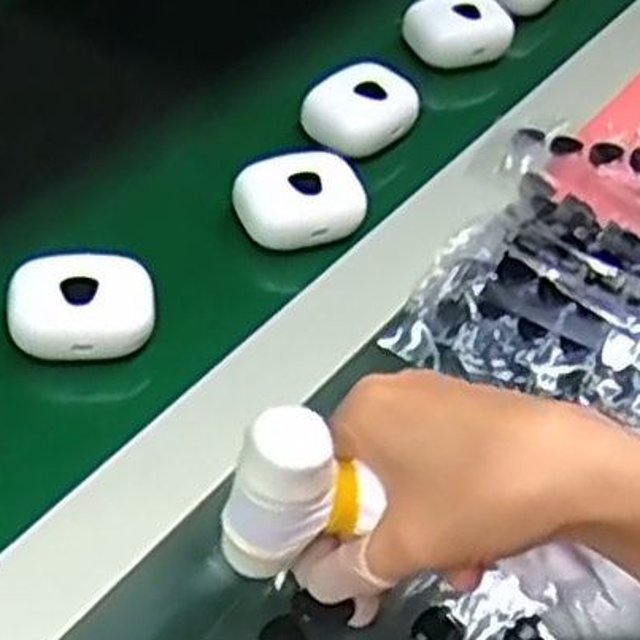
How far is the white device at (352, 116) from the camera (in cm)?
54.7
